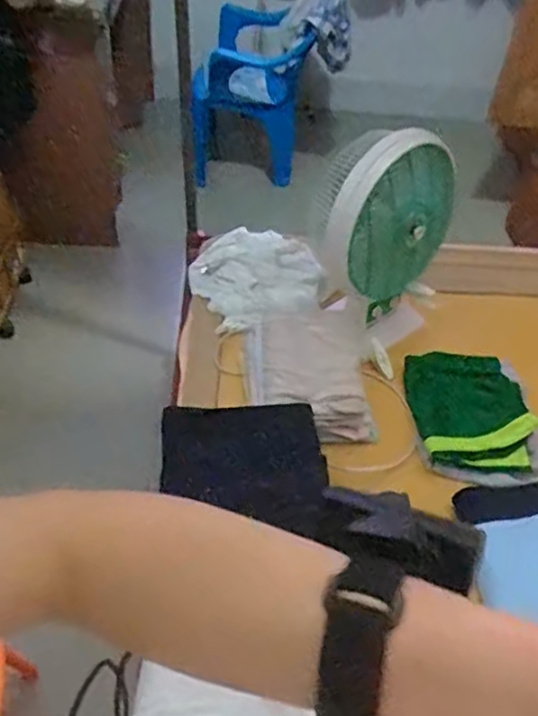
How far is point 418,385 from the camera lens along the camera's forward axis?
1167 millimetres

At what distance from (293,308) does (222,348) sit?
0.536 feet

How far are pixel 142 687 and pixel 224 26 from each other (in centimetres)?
254.1

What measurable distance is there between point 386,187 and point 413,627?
0.935 meters

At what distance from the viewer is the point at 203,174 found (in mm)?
2788

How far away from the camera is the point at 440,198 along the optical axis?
1156mm

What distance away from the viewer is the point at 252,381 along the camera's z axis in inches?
44.54

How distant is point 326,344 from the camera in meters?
1.251

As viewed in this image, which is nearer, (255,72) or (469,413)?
(469,413)

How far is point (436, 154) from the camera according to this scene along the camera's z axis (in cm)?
110.1

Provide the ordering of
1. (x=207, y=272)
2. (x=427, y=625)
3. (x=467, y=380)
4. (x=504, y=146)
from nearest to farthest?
(x=427, y=625), (x=467, y=380), (x=207, y=272), (x=504, y=146)

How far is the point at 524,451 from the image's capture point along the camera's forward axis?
1076 millimetres

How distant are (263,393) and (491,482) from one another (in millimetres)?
391

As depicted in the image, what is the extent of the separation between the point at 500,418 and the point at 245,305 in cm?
52.4

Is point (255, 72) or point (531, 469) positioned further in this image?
point (255, 72)

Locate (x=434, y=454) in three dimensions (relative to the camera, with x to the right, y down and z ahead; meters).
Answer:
(0.270, 0.157, 1.079)

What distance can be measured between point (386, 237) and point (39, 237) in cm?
112.1

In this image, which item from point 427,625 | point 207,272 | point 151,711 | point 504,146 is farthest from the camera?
point 504,146

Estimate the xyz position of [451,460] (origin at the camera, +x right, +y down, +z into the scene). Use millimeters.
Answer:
(297, 167, 1076)

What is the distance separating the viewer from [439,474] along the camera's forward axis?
3.494 feet

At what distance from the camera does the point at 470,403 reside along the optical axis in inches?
44.59

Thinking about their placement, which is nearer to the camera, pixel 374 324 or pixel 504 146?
pixel 374 324

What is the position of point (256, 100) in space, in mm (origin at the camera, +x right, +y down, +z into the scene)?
(-47, -980, 2541)
